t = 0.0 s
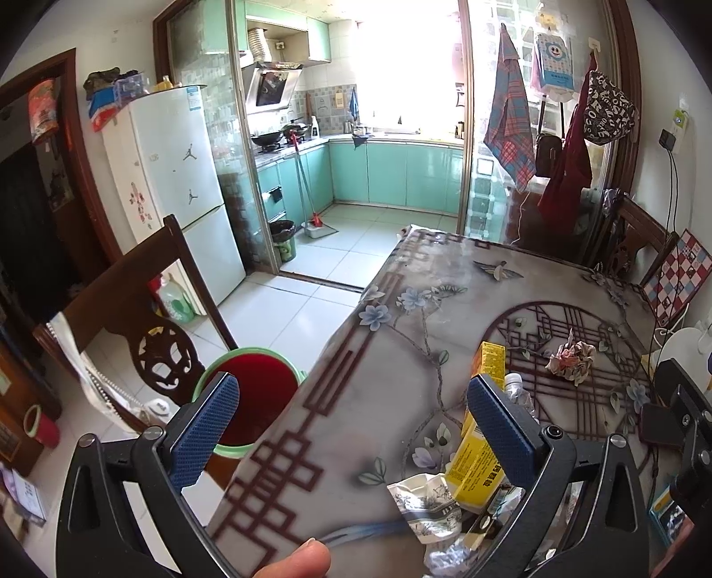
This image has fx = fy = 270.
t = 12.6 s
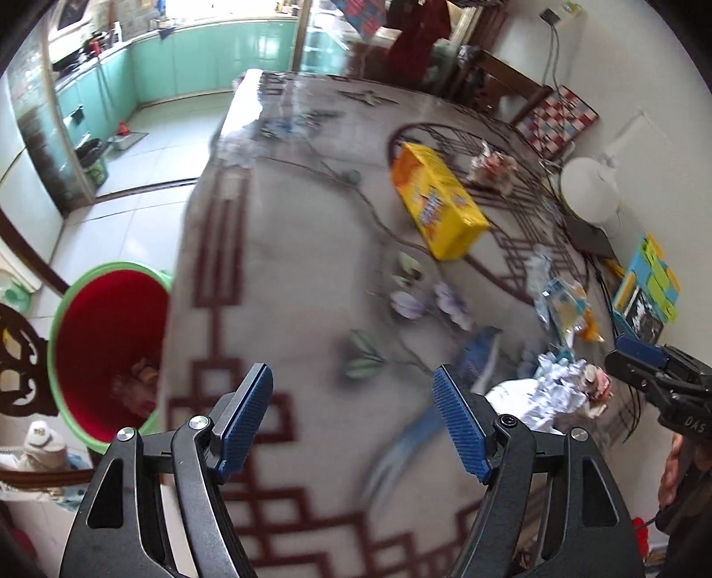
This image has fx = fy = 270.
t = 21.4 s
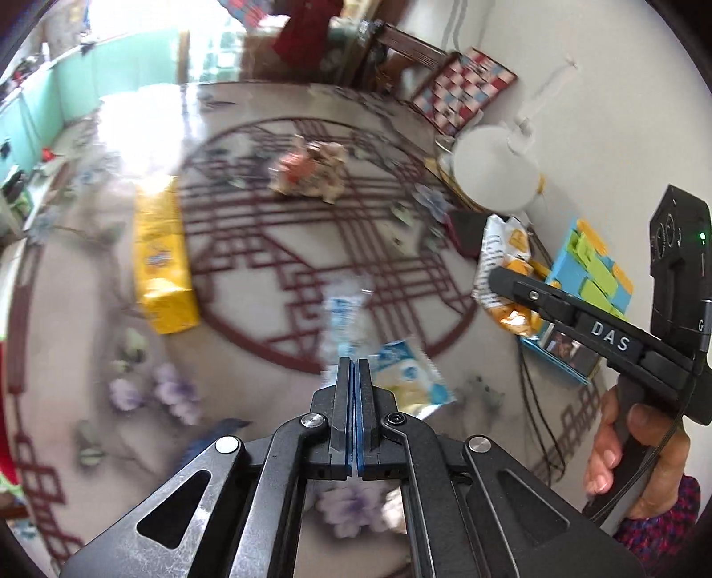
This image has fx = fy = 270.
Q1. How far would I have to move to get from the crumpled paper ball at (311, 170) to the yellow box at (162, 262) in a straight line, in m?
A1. Best guess: 0.2 m.

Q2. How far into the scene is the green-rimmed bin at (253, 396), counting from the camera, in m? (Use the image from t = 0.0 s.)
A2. Somewhere near 0.6 m.

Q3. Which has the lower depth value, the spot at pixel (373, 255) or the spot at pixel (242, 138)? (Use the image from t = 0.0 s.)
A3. The spot at pixel (242, 138) is in front.

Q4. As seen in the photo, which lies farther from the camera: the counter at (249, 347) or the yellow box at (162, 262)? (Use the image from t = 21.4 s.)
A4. The counter lies farther out.

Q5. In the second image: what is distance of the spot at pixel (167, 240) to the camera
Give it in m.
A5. 1.0 m, roughly.

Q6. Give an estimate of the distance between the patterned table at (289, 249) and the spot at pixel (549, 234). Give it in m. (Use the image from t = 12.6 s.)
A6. Best guess: 0.4 m.

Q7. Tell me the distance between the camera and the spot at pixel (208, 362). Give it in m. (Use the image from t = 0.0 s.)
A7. It's 1.4 m away.

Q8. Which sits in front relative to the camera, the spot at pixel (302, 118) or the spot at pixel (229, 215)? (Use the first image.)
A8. The spot at pixel (229, 215), I think.

